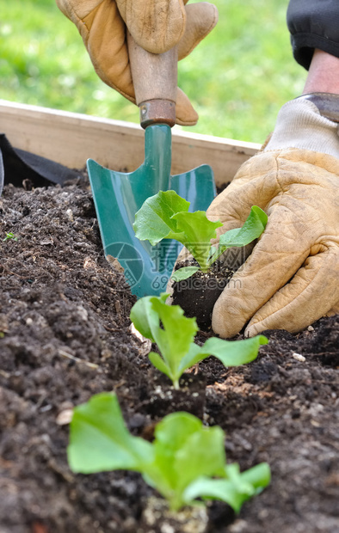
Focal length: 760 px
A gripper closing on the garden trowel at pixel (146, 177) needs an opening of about 97 millimetres.
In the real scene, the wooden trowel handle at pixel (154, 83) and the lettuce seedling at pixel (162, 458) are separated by 334 millimetres, point to point.
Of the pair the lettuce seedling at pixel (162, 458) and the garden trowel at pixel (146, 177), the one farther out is the garden trowel.
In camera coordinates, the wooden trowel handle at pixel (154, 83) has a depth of 577 millimetres.
